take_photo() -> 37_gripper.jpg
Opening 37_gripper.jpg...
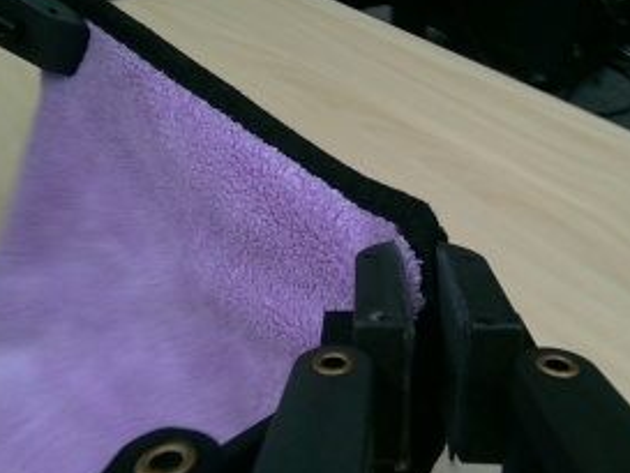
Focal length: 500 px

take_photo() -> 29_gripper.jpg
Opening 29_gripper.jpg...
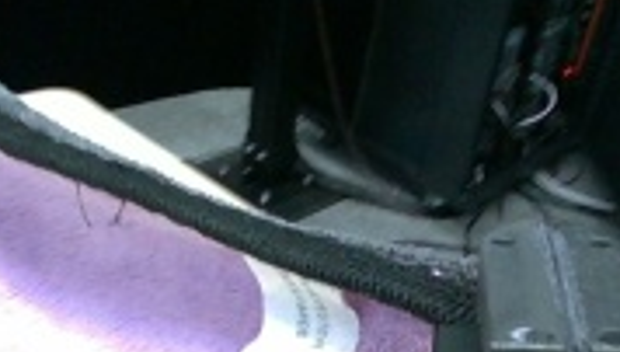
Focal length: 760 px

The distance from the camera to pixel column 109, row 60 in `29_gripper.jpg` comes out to 155.0 cm.
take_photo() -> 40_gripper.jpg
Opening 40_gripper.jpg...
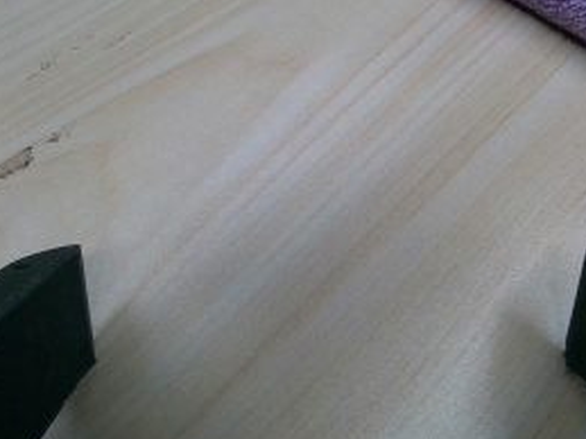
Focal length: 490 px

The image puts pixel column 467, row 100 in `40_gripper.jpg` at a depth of 12.9 cm.
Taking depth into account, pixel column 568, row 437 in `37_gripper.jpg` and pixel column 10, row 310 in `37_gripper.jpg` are 25.0 cm apart.
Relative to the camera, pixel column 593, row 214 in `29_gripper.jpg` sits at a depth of 197.1 cm.
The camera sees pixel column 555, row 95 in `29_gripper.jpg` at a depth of 197.3 cm.
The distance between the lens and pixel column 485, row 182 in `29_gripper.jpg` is 184.4 cm.
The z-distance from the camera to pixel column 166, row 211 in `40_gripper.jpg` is 11.2 cm.
